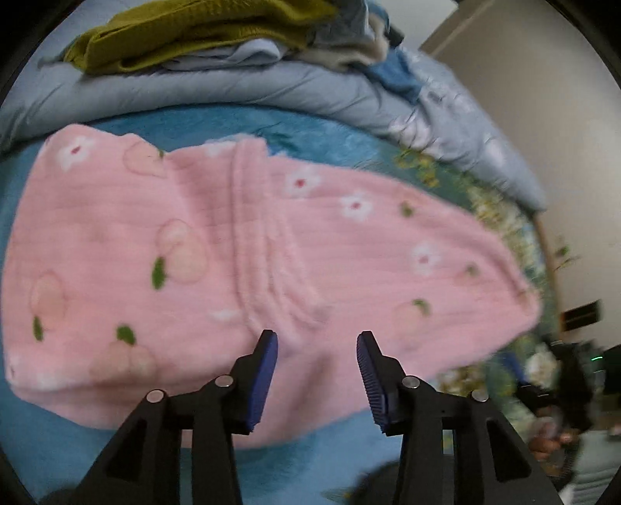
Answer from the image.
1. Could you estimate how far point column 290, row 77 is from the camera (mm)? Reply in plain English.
Point column 290, row 77 is at a depth of 225mm.
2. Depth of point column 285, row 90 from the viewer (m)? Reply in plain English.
From where the picture was taken, point column 285, row 90 is about 0.228m away.
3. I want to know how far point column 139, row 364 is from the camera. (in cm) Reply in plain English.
From the lens, point column 139, row 364 is about 9.5cm away.
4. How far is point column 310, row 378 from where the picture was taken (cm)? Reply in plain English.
The distance between the lens and point column 310, row 378 is 14.1cm.
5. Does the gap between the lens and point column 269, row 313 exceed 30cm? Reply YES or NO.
NO
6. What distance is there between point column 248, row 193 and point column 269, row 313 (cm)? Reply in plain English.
The 3D distance between point column 248, row 193 and point column 269, row 313 comes to 8.0cm.
